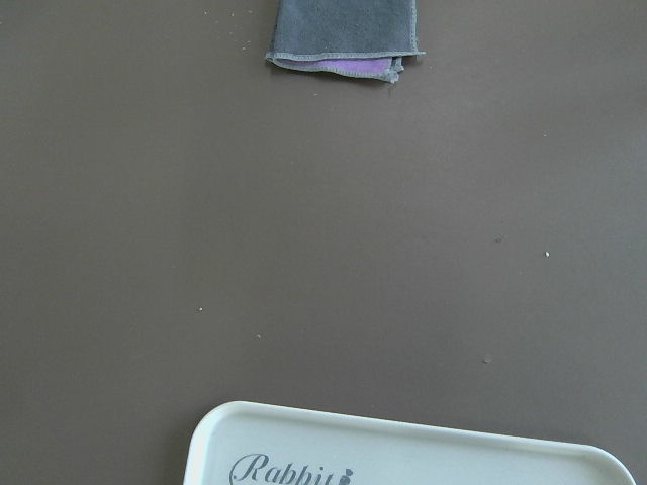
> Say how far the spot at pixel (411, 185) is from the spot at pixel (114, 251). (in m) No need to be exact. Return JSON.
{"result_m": 0.25}
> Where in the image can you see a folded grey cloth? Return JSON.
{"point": [344, 34]}
